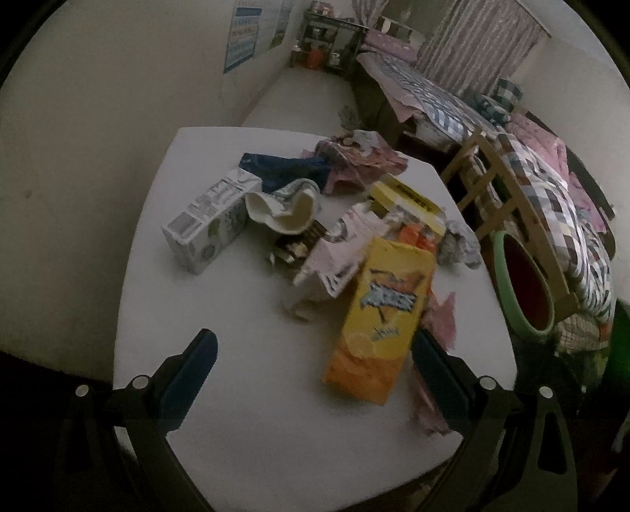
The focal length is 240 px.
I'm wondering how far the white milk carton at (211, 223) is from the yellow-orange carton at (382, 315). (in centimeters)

About 16.6 centimetres.

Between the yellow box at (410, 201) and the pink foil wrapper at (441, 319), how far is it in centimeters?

About 18.3 centimetres.

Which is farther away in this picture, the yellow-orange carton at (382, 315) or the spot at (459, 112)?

The spot at (459, 112).

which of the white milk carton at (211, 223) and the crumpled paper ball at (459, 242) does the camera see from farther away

The crumpled paper ball.

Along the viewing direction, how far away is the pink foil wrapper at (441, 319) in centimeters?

About 18.8 centimetres.

